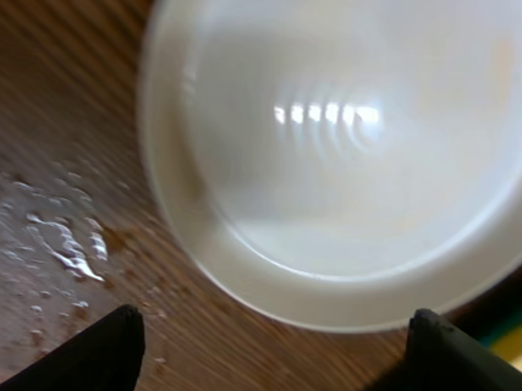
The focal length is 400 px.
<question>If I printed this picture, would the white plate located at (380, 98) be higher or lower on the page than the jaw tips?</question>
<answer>In the picture, the white plate located at (380, 98) appears higher than the jaw tips.</answer>
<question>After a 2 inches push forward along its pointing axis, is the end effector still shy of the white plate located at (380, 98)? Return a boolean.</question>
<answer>true</answer>
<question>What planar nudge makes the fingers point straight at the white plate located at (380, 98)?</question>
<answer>That's 1.8 inches to the right and 1.3 inches up.</answer>
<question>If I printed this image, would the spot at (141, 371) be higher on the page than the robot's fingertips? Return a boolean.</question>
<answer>False.</answer>
